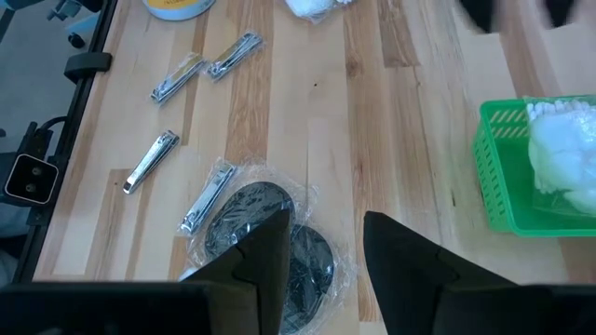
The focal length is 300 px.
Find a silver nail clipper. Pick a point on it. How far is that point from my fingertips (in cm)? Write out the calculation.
Where the fingertips would meet: pixel (328, 220), depth: about 10.9 cm
Silver nail clipper: pixel (166, 140), depth: about 32.8 cm
Ahead = object depth - fingertip depth = 32.8 - 10.9 = 21.9 cm
Right of the fingertips: about -15.5 cm
Down from the fingertips: about -4.9 cm
Distance = sqrt(ahead^2 + right^2 + down^2) = sqrt(21.9^2 + (-15.5)^2 + (-4.9)^2) = 27.3 cm
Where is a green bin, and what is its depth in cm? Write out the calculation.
Position in the image: (494, 148)
Edges: (480, 120), (551, 237)
Size in pixels = sqrt((551 - 480)^2 + (237 - 120)^2) = 137 px
Actual size: about 10.3 cm
Distance = focal length * actual size / size in pixels = 300 * 10.3 / 137 = 22.6 cm
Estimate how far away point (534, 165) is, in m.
0.25
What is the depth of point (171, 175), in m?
0.33
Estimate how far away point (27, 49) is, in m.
1.66
